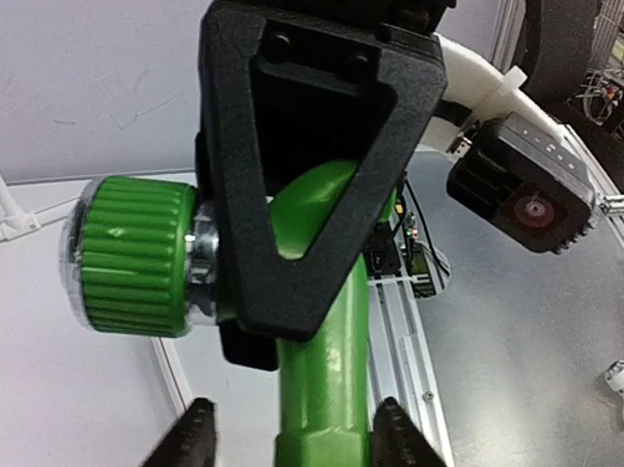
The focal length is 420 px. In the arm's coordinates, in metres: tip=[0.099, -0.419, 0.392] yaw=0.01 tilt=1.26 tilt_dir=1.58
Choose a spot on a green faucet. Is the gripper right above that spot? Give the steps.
Green faucet: at (334, 405)
Going straight down, the gripper lands at: (300, 412)
Gap right in the image ≈ 0.007 m
Gap up in the image ≈ -0.006 m
Image right, in the arm's axes = (cos(yaw), sin(yaw)) = (cos(0.01), sin(0.01)) = (1.000, 0.010)
Image up, in the arm's axes = (-sin(yaw), cos(yaw)) = (-0.010, 1.000)
Move = gap right × image right + gap up × image up = 0.007 × (1.000, 0.010) + (-0.006) × (-0.010, 1.000) = (0.007, -0.006) m
Target = tip + move = (0.099, -0.419) + (0.007, -0.006) = (0.106, -0.425) m
Length of the move = √(0.007² + (-0.006)²) = 0.009 m
Lined up (within 0.02 m)? 0.009 < 0.02, so yes
